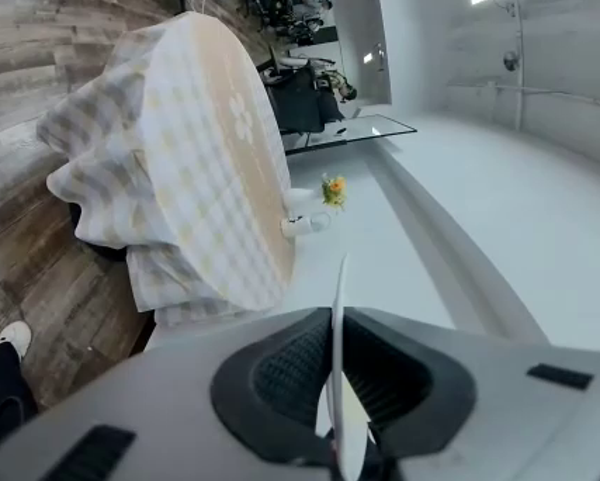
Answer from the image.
Query: Is the surface at 460,131 farther from the camera than the surface at 187,332? Answer yes or no.
Result: Yes.
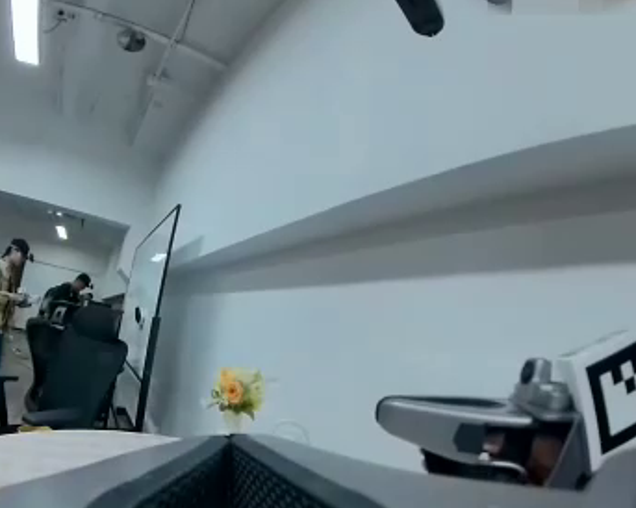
Query: Is the surface at 49,165 farther from the camera than the surface at 314,101? Answer yes or no.
Result: Yes.
